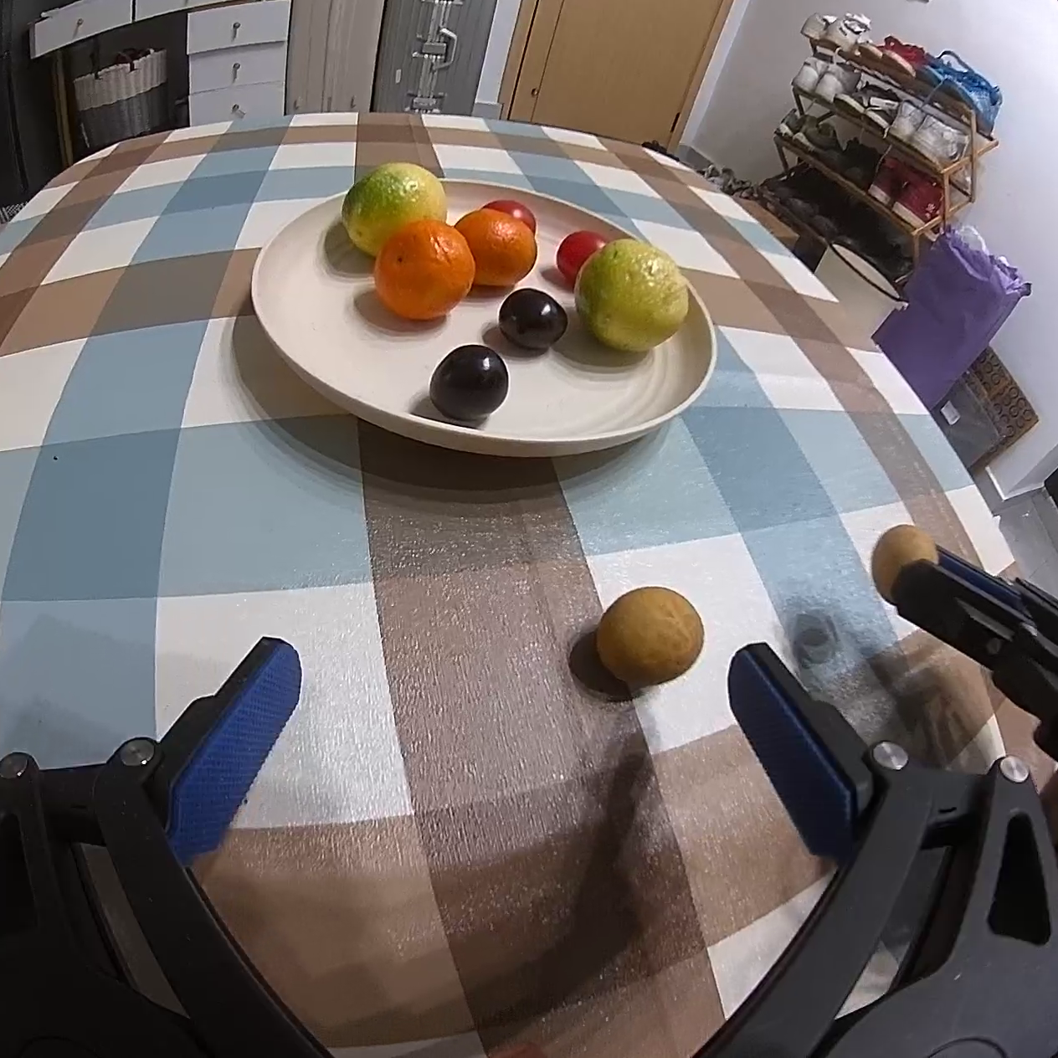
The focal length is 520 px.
Q1. Hey, quick question: would the small round brown fruit @ (651, 633) be narrow enough for the gripper if the fingers open to 0.05 m? Reply YES or NO.
A1. YES

Q2. For the plate @ (581, 394) to reach the small round brown fruit @ (651, 633), which vertical direction in the image does it need to move?
A2. down

Q3. depth relative to the camera, the plate @ (581, 394) vs the small round brown fruit @ (651, 633): farther or closer?
A3. farther

